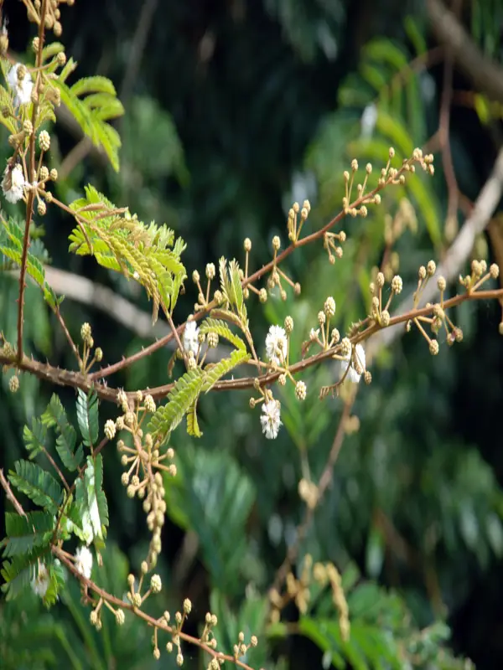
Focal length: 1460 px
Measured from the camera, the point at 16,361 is fifty centimetres away.
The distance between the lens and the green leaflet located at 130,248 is forty-nine centimetres.
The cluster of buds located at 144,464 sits forty-nine centimetres from the camera.
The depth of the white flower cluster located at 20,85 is forty-seven centimetres.
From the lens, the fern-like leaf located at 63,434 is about fifty-one centimetres away.
